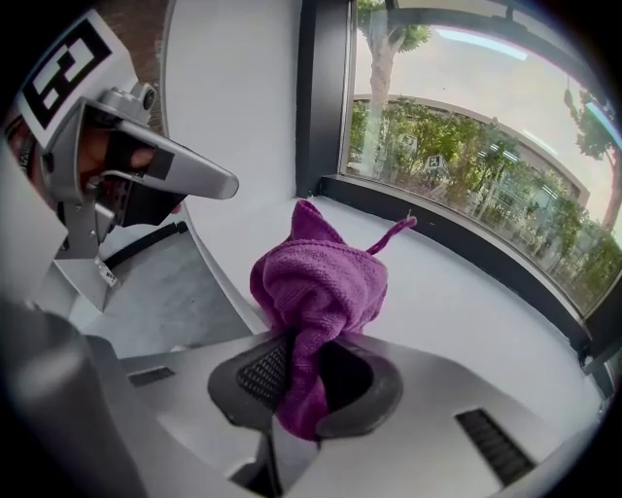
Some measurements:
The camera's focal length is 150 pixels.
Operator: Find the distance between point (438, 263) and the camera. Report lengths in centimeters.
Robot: 19.4 centimeters
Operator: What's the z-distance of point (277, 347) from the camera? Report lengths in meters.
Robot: 0.074 meters
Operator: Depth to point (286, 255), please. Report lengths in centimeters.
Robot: 8.7 centimeters
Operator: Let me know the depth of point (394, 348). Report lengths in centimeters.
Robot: 6.2 centimeters
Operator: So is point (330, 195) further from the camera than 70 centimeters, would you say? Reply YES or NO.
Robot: NO
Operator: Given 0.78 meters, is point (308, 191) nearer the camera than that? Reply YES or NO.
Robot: YES
